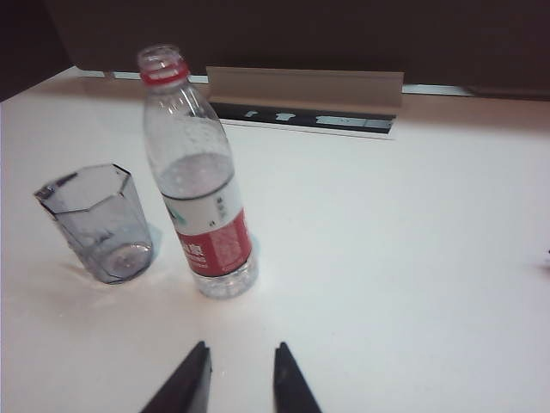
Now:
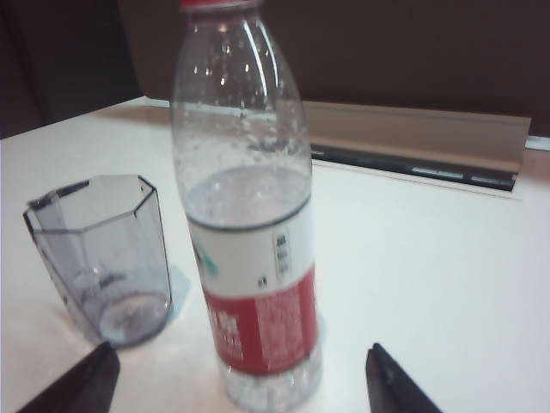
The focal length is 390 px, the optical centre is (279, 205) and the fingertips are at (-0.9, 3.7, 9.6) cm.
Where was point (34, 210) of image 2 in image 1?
[45, 199]
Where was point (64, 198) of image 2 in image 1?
[61, 187]
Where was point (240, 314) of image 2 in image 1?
[202, 243]
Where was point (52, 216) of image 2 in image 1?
[57, 201]
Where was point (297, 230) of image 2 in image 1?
[229, 192]
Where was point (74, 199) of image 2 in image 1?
[69, 187]
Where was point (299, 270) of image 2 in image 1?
[233, 214]
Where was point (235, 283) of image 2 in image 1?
[196, 227]
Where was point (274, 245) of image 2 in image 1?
[216, 203]
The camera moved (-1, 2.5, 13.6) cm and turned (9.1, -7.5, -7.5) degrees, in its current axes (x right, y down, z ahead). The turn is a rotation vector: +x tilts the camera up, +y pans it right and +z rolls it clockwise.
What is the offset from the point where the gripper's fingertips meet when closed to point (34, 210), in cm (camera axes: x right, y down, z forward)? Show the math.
In image 1: (45, 199)
Lens distortion: small
With the camera's turn undone = (45, 199) rotated by (-9.1, 7.5, 7.5) degrees = (108, 234)
Disparity in x = 108 - 34 = 74 px
Pixels from centre = 108 - 279 = -171 px
Depth = (focal length * move right - pixels from centre * move ahead) / disparity = (390 * (-1) - (-171) * 13.6) / 74 = (-390 - (-2325.6)) / 74 = 1935.6 / 74 = 26.2 cm
Right of the camera ~ -16.3 cm
Down from the camera ~ 0.3 cm
Offset = (right, down, depth) - fingertips = (-16.3, 0.3, 26.2) - (-0.9, 3.7, 9.6) = (-15.4, -3.4, 16.6) cm
Between the fingers? no
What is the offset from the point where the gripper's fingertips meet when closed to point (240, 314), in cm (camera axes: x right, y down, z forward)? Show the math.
In image 1: (202, 243)
Lens distortion: small
With the camera's turn undone = (202, 243) rotated by (-9.1, 7.5, 7.5) degrees = (244, 298)
Disparity in y = 298 - 314 = -16 px
Pixels from centre = 298 - 205 = 93 px
Depth = (focal length * move down - pixels from centre * move ahead) / disparity = (390 * 2.5 - 93 * 13.6) / (-16) = (975 - 1264.8) / (-16) = -289.8 / (-16) = 18.1 cm
Right of the camera = (x - centre x) * depth / focal length = (240 - 279) * 18.1 / 390 = -1.8 cm
Down from the camera = (y - centre y) * depth / focal length = (314 - 205) * 18.1 / 390 = 5.1 cm
Offset = (right, down, depth) - fingertips = (-1.8, 5.1, 18.1) - (-0.9, 3.7, 9.6) = (-0.9, 1.4, 8.5) cm
Between the fingers? no
